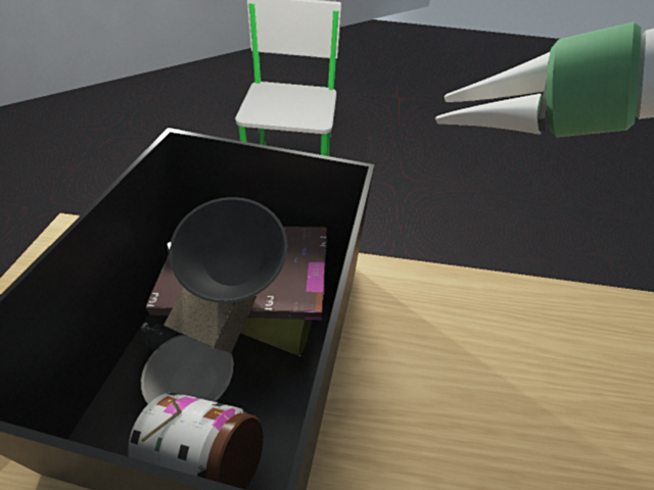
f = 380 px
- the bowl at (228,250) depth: 18.4 inches
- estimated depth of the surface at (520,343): 23.2 inches
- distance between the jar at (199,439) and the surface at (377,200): 72.3 inches
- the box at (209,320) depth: 17.4 inches
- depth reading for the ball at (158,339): 20.4 inches
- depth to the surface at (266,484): 17.3 inches
